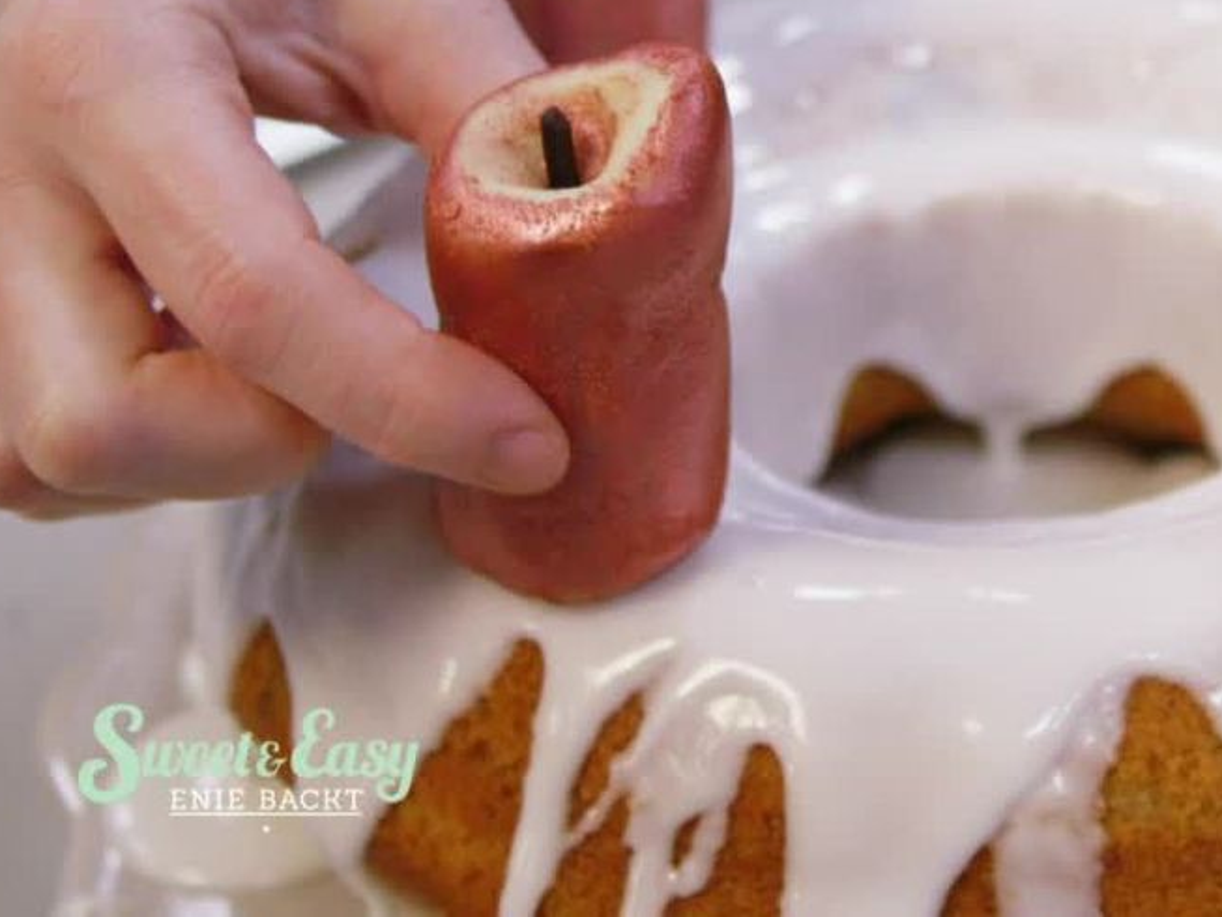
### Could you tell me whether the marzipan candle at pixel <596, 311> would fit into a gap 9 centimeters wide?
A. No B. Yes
B

